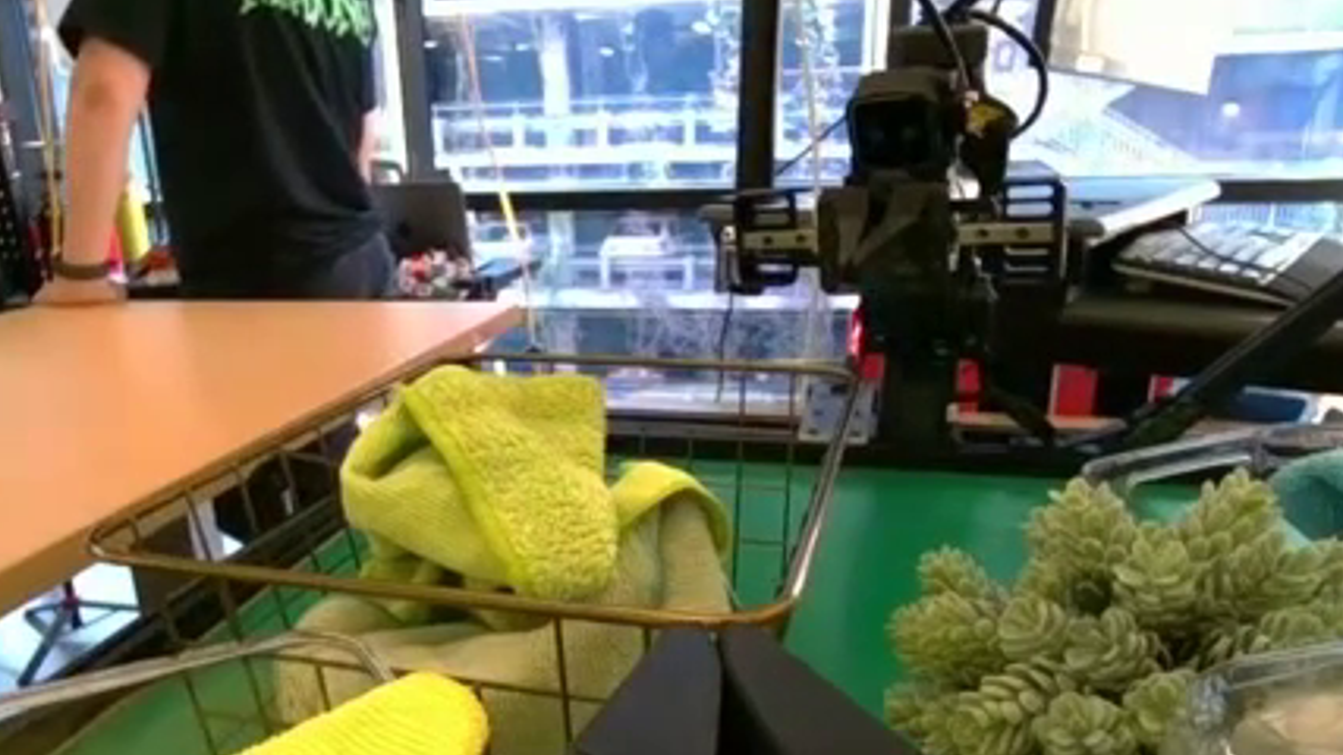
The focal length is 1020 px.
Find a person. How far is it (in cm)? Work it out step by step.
Position in the image: (240, 83)
Opposite edges: (67, 114), (369, 114)
Apparent size = 369 - 67 = 302 px
Actual size: about 41.8 cm
Depth = focal length * actual size / apparent size = 1020 * 41.8 / 302 = 141.2 cm
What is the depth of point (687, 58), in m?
3.233
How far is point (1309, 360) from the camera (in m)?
0.871
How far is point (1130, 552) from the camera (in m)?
0.260
